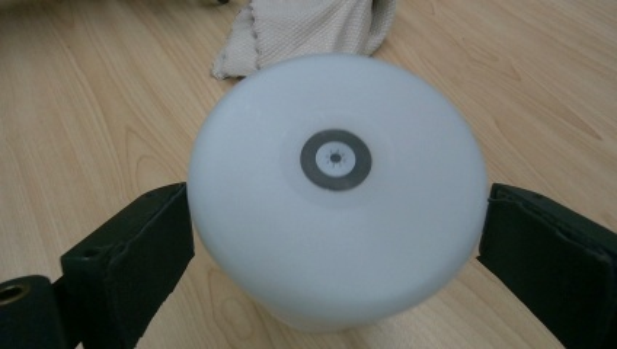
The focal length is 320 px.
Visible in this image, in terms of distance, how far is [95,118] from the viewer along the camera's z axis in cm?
24.1

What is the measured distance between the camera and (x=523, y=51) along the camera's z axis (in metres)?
0.273

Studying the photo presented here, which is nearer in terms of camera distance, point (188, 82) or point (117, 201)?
point (117, 201)

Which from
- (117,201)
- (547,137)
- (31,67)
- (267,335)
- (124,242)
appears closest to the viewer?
(124,242)

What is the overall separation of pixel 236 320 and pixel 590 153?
0.871 ft

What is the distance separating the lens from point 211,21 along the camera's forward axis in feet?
0.961

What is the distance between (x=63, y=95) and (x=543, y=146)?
1.216ft

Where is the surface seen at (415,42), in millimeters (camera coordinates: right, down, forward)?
(95, -116, 279)

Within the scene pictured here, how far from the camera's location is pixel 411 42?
10.98 inches

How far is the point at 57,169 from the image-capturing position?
8.68 inches

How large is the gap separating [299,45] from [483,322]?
0.759 feet

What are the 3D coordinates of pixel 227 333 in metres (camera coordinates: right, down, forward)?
(-0.044, 0.087, 0.172)

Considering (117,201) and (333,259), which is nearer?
(333,259)

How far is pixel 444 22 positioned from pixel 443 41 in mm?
27

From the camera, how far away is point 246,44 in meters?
0.262

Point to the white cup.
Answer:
(335, 189)

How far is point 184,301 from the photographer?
179mm

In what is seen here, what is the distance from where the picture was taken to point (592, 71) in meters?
0.262
